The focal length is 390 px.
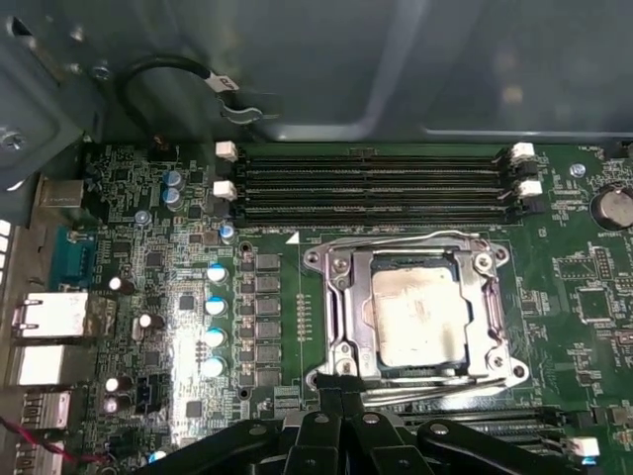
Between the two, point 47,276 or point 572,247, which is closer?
point 47,276

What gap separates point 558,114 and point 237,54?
15.9 cm

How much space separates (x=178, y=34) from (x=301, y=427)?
0.457 feet

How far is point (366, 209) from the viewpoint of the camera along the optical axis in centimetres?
20.0

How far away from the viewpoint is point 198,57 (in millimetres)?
154

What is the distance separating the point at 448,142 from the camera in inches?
8.45

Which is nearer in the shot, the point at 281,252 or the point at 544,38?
the point at 544,38

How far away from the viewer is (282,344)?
0.593 ft

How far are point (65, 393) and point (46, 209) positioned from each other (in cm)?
7.7

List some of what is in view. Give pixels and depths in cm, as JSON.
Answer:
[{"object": "case wall", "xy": [298, 70], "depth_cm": 16.4}, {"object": "cpu", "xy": [416, 317], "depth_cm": 18.0}]

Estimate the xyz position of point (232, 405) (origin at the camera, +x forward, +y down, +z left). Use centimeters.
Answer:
(17.3, 7.2, 3.6)

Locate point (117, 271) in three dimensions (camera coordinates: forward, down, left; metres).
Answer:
(0.185, 0.014, 0.094)

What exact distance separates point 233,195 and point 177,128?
47 millimetres

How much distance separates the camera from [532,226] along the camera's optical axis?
0.20 metres

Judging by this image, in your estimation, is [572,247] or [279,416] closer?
[279,416]

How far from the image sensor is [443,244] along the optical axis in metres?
0.20

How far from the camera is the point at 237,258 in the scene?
0.19 m

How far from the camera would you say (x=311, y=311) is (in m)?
0.18
